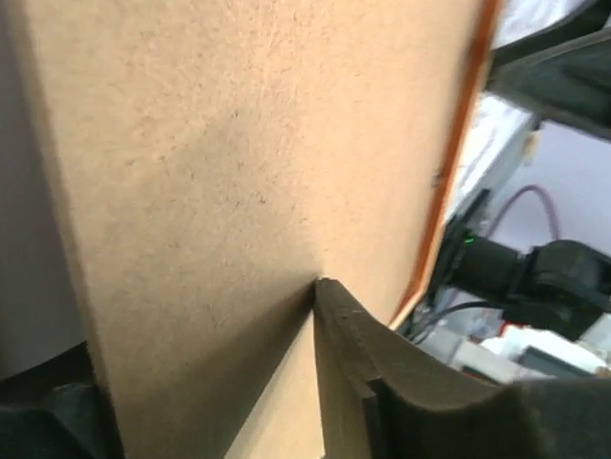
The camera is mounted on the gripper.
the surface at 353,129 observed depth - 5.6 in
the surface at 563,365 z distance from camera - 109.6 in
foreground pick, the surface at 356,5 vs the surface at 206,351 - the surface at 206,351
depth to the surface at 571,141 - 28.5 in
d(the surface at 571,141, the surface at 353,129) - 27.2 in
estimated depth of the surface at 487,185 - 24.0 in
